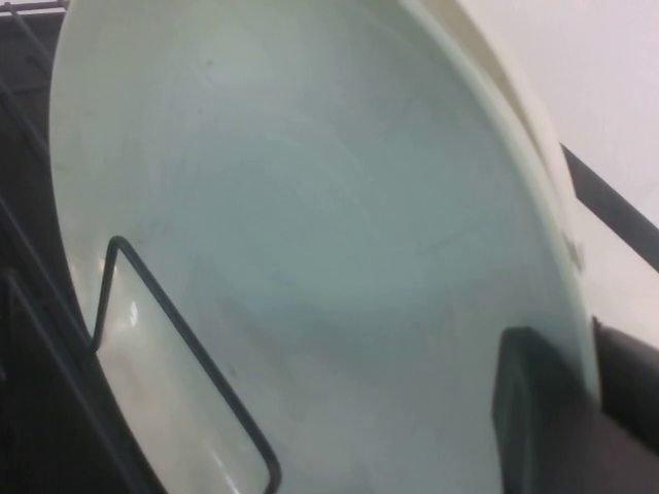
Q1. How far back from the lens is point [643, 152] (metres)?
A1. 0.296m

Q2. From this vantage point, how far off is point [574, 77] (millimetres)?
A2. 306mm

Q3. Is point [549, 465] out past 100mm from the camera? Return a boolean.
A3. false

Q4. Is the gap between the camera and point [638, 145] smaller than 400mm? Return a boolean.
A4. true

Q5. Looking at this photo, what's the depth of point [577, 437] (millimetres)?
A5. 71mm

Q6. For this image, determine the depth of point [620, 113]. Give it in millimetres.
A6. 300mm

